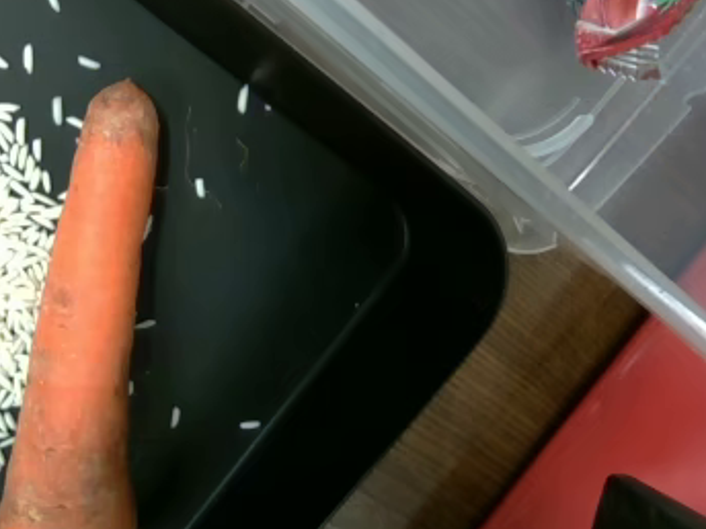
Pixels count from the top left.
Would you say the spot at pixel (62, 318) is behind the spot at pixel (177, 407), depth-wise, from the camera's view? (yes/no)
no
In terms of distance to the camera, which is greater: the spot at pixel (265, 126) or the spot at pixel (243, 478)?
the spot at pixel (243, 478)
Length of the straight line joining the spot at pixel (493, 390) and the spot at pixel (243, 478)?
3.6 inches
